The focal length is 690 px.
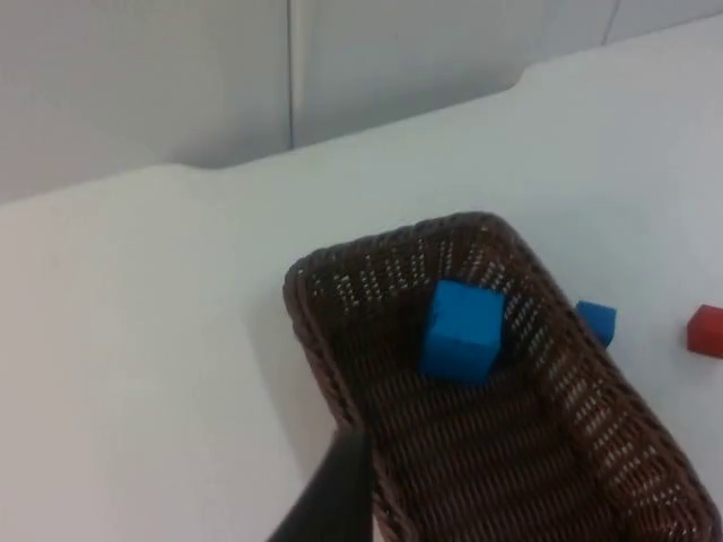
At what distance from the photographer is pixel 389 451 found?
1.577 ft

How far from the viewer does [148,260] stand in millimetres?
590

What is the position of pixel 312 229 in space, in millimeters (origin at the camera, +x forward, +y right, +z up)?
(626, -49, 49)

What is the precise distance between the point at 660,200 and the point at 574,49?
10.00 inches

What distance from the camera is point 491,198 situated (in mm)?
669

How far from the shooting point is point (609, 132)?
74.8 centimetres

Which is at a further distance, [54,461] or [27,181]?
[27,181]

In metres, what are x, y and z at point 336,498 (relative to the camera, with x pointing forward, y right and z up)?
(0.120, -0.005, -0.037)

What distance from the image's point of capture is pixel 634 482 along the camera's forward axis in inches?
17.83

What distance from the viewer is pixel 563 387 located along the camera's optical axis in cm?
50.2

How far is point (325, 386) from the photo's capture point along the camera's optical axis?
0.442m

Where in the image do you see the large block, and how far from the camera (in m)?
(462, 330), 0.480 m

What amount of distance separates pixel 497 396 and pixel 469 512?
9.2 cm

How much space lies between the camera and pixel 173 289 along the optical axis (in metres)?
0.573

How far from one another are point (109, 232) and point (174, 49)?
166 mm

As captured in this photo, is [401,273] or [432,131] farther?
[432,131]

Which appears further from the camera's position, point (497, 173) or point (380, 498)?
point (497, 173)

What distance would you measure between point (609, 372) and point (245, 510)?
26.0 centimetres
